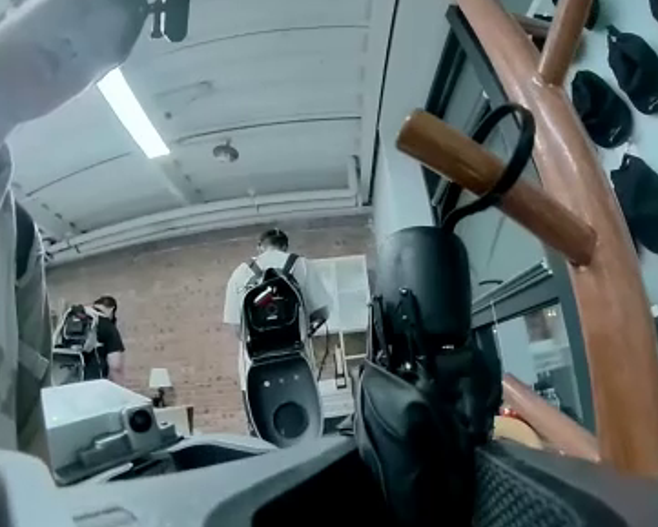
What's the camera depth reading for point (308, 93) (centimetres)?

~205 centimeters

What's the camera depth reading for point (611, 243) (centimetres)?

~7 centimeters

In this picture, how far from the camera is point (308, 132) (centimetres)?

~241 centimeters

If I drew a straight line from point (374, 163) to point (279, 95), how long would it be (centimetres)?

~98 centimeters

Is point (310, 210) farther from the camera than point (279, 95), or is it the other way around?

point (310, 210)

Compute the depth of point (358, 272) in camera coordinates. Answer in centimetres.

~252 centimeters

